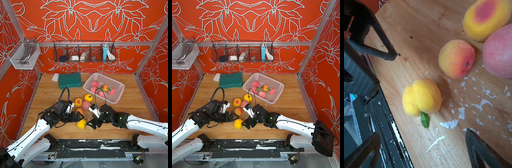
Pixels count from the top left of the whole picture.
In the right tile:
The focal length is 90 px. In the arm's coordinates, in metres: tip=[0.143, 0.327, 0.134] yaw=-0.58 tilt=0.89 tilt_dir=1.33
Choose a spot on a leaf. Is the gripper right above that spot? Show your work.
Leaf: pixel (425, 120)
Spot straight below the gripper: (445, 128)
Error right in the image: about -0.025 m
Error up in the image: about 0.014 m
Image right, in the arm's axes = (cos(yaw), sin(yaw)) = (cos(-0.58), sin(-0.58)) = (0.836, -0.548)
Image up, in the arm's axes = (-sin(yaw), cos(yaw)) = (0.548, 0.836)
Move = error right * image right + error up * image up = -0.025 * (0.836, -0.548) + 0.014 * (0.548, 0.836) = (-0.013, 0.025) m
Goal = tip + move = (0.143, 0.327) + (-0.013, 0.025) = (0.130, 0.352) m
Distance to move = sqrt((-0.013)^2 + 0.025^2) = 0.028 m
Lined up (within 0.02 m)? 0.028 >= 0.02, so no
